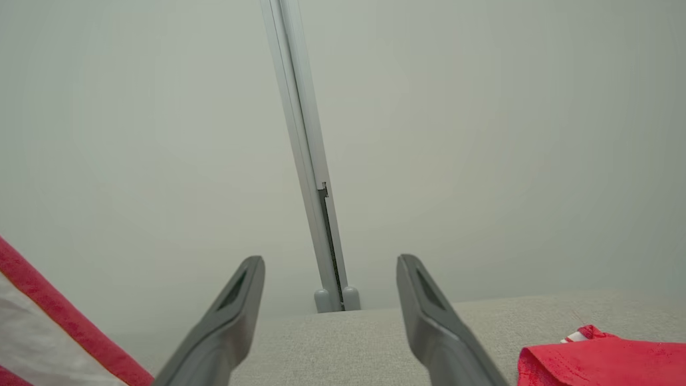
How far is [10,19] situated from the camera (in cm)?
71.2

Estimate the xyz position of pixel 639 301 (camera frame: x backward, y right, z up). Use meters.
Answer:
(-0.388, 0.358, -0.130)

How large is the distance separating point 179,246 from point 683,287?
118.6 centimetres

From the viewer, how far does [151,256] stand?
32.22 inches

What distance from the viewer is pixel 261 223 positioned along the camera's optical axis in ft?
2.536

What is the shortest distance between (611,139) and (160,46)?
3.057 ft

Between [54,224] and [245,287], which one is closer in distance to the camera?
[245,287]

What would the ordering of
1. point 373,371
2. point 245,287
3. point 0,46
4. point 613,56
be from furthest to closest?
point 0,46 → point 613,56 → point 373,371 → point 245,287

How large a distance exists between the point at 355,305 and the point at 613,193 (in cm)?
60.0

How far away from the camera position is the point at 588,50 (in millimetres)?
645

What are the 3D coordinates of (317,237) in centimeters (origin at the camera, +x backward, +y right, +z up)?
(-77.1, -6.2, -10.6)

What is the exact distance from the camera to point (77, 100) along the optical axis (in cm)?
74.3

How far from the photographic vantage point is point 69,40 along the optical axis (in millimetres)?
715

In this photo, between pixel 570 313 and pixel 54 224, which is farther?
pixel 54 224

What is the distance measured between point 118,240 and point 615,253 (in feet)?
3.900

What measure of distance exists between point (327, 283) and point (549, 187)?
53.0 centimetres

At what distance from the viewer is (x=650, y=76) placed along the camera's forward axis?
2.114 feet

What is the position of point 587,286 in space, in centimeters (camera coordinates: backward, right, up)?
(-73.3, 55.0, -20.9)

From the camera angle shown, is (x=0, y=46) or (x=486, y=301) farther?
(x=0, y=46)

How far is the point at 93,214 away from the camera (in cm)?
80.5

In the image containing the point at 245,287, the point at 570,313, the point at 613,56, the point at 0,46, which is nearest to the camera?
the point at 245,287

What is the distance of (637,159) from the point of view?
67.6 centimetres

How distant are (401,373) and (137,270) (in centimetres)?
80.9
